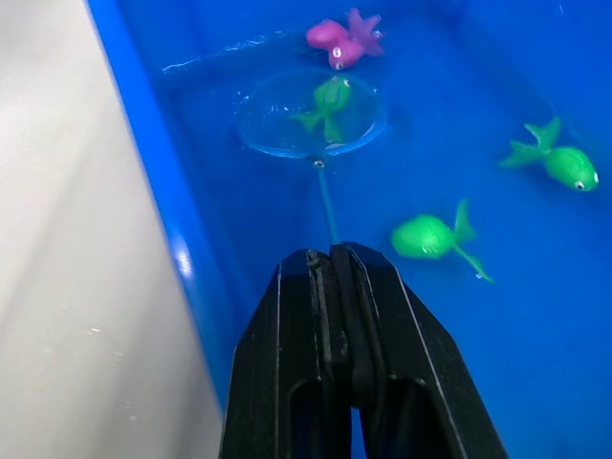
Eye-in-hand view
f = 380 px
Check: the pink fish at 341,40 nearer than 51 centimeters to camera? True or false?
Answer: true
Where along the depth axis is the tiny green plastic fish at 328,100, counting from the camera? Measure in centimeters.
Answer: 18.3 centimeters
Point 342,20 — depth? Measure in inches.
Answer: 8.8 inches
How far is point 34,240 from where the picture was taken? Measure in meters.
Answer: 0.192 meters
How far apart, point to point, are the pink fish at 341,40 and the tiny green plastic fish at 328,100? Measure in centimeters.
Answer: 4.7 centimeters
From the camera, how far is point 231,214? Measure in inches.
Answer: 6.6 inches
